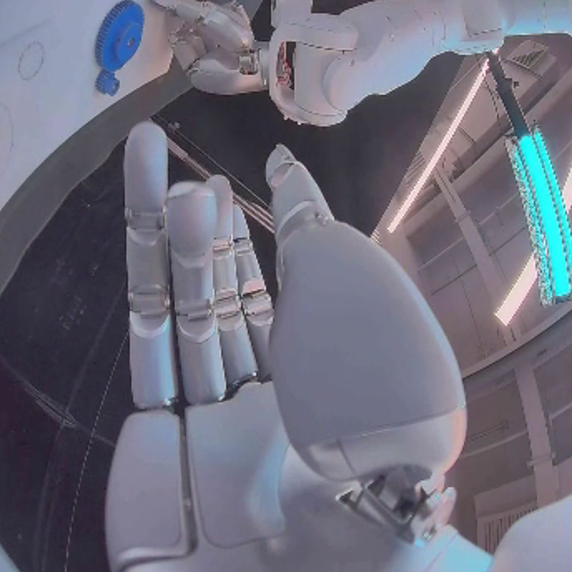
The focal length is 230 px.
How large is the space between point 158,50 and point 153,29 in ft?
0.154

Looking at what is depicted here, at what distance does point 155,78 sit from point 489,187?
318.9 cm

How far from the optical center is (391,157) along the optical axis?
47.08 inches

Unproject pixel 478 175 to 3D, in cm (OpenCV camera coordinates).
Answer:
(238.1, -101.9, 198.6)

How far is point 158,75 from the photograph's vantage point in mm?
259

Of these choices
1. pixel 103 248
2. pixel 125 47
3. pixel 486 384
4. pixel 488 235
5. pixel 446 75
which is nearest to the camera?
pixel 125 47

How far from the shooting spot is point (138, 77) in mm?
212

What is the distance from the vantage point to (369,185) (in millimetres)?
1275

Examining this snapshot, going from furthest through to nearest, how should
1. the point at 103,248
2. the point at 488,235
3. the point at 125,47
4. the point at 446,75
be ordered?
1. the point at 488,235
2. the point at 446,75
3. the point at 103,248
4. the point at 125,47

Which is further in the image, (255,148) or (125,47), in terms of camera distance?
(255,148)

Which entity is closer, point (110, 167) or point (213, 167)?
point (110, 167)

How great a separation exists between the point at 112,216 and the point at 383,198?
4.847ft

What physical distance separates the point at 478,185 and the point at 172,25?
10.387 feet

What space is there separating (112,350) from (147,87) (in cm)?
63.5

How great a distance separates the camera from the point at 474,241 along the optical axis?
1710mm

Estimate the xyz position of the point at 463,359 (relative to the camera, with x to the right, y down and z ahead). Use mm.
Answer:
(1863, 707, 1918)

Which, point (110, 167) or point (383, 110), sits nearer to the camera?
point (110, 167)

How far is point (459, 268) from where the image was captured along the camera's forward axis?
219.0 centimetres

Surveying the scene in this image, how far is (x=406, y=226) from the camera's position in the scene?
3.113 metres

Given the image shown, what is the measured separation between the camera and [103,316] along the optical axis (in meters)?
0.602

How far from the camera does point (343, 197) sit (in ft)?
4.227

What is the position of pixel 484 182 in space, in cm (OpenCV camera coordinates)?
(242.3, -93.1, 192.7)

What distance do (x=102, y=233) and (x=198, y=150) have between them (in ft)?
1.932
